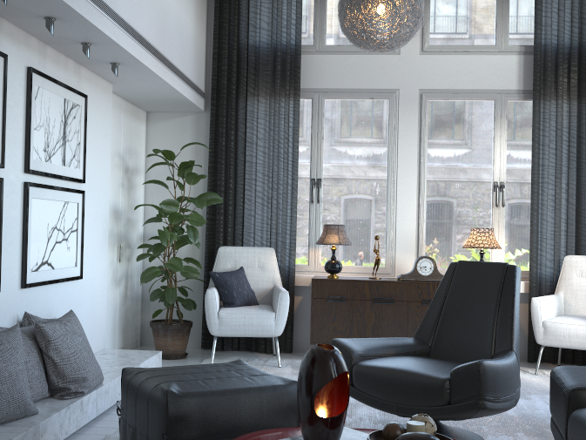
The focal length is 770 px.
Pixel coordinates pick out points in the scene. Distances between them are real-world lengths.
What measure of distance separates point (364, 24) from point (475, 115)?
1945 millimetres

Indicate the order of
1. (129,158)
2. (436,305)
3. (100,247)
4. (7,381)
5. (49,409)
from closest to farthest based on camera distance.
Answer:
(7,381) → (49,409) → (436,305) → (100,247) → (129,158)

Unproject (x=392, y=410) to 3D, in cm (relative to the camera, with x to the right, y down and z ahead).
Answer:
(43, 83, 334)

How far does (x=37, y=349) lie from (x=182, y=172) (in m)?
2.30

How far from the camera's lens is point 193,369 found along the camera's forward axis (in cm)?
313

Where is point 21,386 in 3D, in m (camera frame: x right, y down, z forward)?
(-1.11, 0.68, 3.15)

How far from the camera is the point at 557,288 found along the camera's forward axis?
5742mm

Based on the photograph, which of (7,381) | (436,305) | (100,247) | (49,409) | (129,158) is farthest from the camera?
(129,158)

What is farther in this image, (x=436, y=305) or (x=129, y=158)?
(x=129, y=158)

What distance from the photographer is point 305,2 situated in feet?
20.3

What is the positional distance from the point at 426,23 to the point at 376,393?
359cm

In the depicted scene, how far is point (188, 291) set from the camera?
244 inches

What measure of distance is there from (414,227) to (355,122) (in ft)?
3.12

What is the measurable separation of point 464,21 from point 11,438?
4646 mm

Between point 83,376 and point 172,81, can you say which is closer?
point 83,376

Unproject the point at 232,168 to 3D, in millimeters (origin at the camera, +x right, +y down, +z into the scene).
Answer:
(-477, -402, 6034)

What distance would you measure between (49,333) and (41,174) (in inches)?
34.0

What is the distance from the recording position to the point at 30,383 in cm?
338

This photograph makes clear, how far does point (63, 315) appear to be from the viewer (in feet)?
12.8

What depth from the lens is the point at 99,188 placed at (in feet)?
16.0

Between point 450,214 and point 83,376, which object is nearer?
point 83,376

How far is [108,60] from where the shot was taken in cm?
436

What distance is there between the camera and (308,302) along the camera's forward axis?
6.10 m
